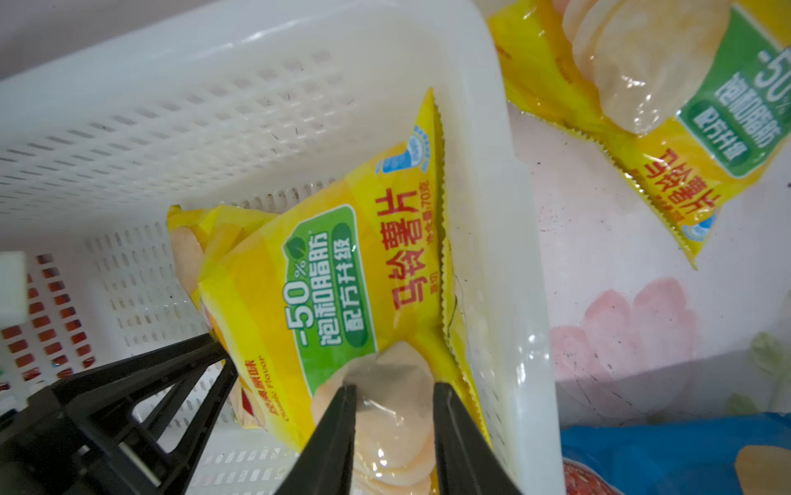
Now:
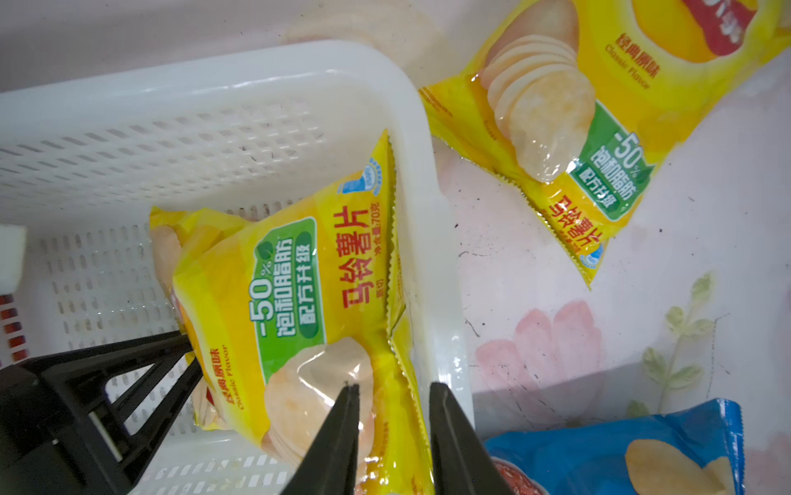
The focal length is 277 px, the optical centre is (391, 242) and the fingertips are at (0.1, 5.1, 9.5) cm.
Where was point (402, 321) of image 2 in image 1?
[456, 317]
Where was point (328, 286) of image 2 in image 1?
[375, 285]
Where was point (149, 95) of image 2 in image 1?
[145, 68]
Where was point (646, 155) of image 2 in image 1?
out of view
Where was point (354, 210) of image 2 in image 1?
[400, 193]
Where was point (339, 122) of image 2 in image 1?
[374, 82]
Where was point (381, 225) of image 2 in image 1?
[432, 208]
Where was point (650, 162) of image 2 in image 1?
out of view
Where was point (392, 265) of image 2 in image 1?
[445, 254]
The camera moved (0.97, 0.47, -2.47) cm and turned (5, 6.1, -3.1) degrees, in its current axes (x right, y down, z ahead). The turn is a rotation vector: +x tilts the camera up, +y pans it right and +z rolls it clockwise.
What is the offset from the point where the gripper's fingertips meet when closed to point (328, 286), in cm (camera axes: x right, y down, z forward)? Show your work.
Same point in image 1: (375, 285)
Lens distortion: small
Corrected for the turn = (375, 285) rotated by (-5, -6.1, 3.1) degrees = (342, 309)
Shift in y = 309 - 286 = 23 px
Pixels from centre = 309 - 242 = 67 px
Depth = (focal length * move down - pixels from centre * move ahead) / shift = (277 * 0.47 - 67 * (-2.47)) / 23 = (130.19 - (-165.49)) / 23 = 295.68 / 23 = 12.9 cm
Right of the camera = (x - centre x) * depth / focal length = (328 - 391) * 12.9 / 277 = -2.9 cm
Down from the camera = (y - centre y) * depth / focal length = (286 - 242) * 12.9 / 277 = 2.0 cm
From the fingertips = (right, down, depth) - fingertips = (-2.9, 2.0, 12.9) - (0.1, 5.1, 9.5) = (-3.0, -3.1, 3.4) cm
If I closed now, would that point be between the fingertips? no
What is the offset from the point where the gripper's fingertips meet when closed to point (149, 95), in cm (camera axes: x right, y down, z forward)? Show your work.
Same point in image 1: (145, 68)
Lens distortion: small
Corrected for the turn = (145, 68) rotated by (-5, -6.1, 3.1) degrees = (113, 70)
Shift in x = 113 - 149 = -36 px
Pixels from centre = 113 - 391 = -278 px
Depth = (focal length * move right - pixels from centre * move ahead) / shift = (277 * 0.97 - (-278) * (-2.47)) / (-36) = (268.69 - 686.66) / (-36) = -417.97 / (-36) = 11.6 cm
Right of the camera ≈ -10.2 cm
Down from the camera ≈ -5.7 cm
From the fingertips = (right, down, depth) - fingertips = (-10.2, -5.7, 11.6) - (0.1, 5.1, 9.5) = (-10.3, -10.8, 2.1) cm
If I closed now, would that point be between the fingertips? no
